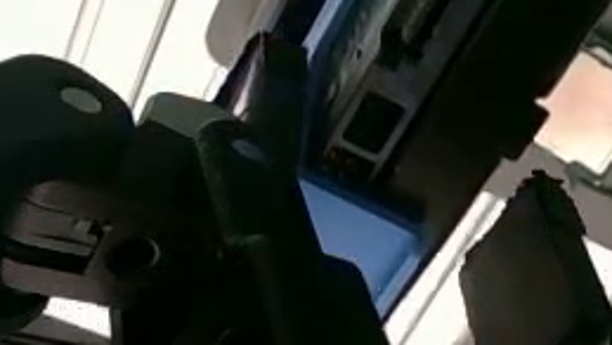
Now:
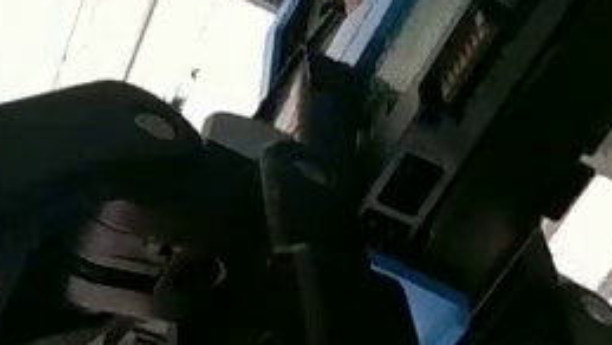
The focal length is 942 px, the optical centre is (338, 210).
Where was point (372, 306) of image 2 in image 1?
on the gripper
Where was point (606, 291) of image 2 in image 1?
out of view
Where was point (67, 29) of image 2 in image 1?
hidden
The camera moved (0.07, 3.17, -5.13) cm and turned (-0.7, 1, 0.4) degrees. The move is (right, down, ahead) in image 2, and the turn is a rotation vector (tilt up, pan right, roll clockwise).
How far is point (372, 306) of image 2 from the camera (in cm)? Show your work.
Same point in image 1: it moves with the camera, so can't triangulate
Depth ≈ 9.4 cm
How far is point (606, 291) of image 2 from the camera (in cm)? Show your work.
Same point in image 1: out of view, so can't triangulate
Depth ≈ 40.9 cm
